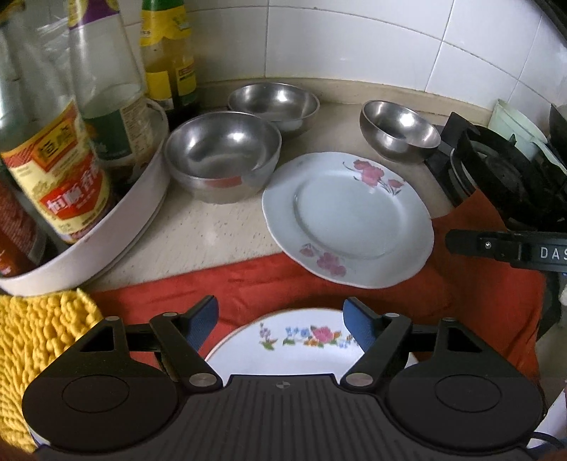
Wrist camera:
Prompt: What's the z-distance of the surface at (175, 367) from the camera, in centimetres? Roughly is fine. Leave out the unit.
Response: 6

Prompt: Depth to the surface at (323, 100), please. (Unit: centimetres) Roughly is fine. Leave out the unit.
Response: 41

Prompt: dist the surface at (175, 367) to the surface at (142, 418), in centimetres? Roughly is fine. Leave out the unit.
Response: 2

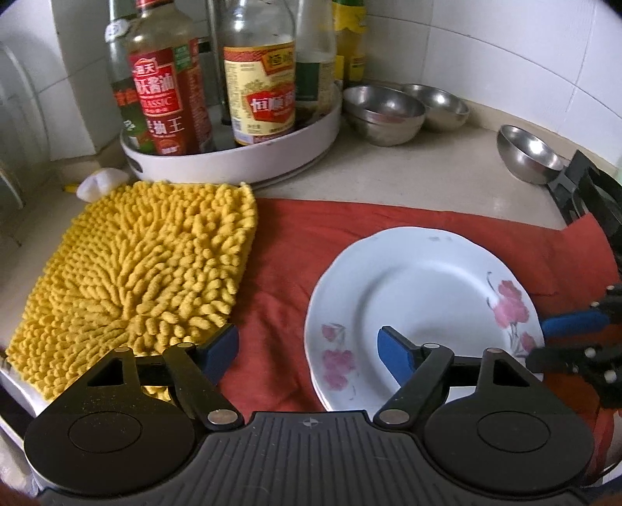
Prompt: What's the z-distance of the surface at (499, 388) from the camera, in centimetres? Roughly is fine. Leave out the unit.
Response: 6

Prompt: Depth to the surface at (262, 202), please. (Unit: centimetres) Roughly is fine. Leave out the unit.
Response: 28

Prompt: dist the surface at (249, 192) to the surface at (351, 204), in centimetres? Roughly is fine. Leave out the unit.
Response: 10

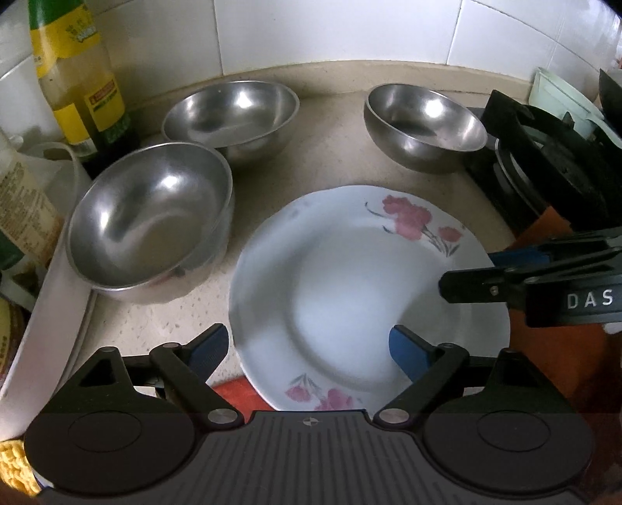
Prompt: What's the z-distance of the surface at (407, 299) from the camera, in centimetres? Roughly is fine. Leave out the unit.
Response: 17

Prompt: Depth to the surface at (357, 225), please. (Unit: centimetres) Roughly is fine. Leave out the unit.
Response: 20

Prompt: dist the surface at (318, 184) to the surface at (407, 299), in centimetres? Roughly is fine. Leave out the unit.
Response: 12

